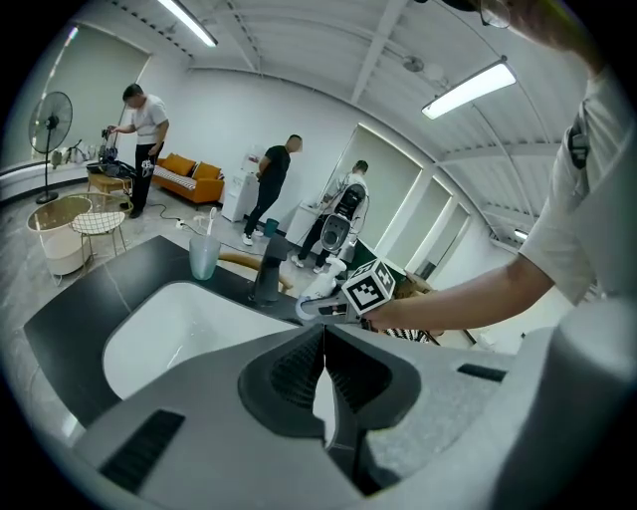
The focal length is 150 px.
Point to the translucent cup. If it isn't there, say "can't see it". (202, 258)
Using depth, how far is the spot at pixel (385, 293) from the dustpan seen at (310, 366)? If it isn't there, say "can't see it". can't see it
